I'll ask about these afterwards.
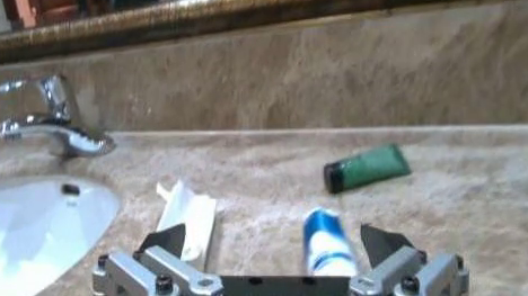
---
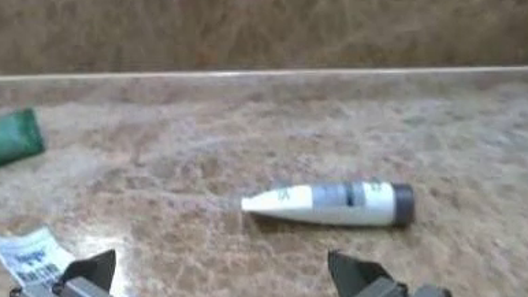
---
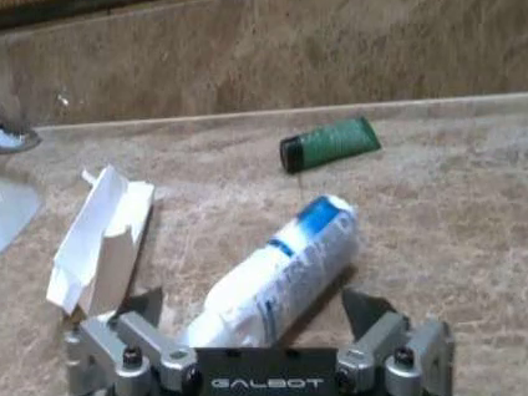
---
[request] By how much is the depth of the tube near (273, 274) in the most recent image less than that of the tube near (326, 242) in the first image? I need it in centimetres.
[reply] 6.9cm
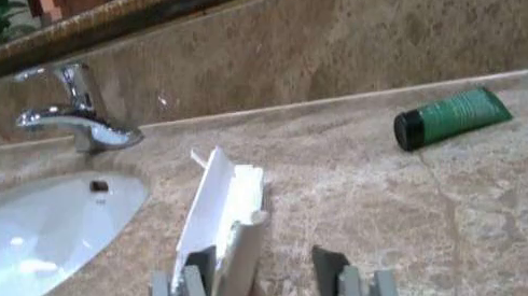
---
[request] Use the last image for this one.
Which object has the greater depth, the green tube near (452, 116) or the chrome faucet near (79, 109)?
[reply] the chrome faucet
